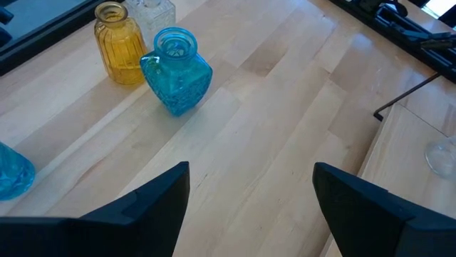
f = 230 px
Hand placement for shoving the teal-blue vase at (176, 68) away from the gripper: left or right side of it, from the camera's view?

right

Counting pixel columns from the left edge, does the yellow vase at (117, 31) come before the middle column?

yes

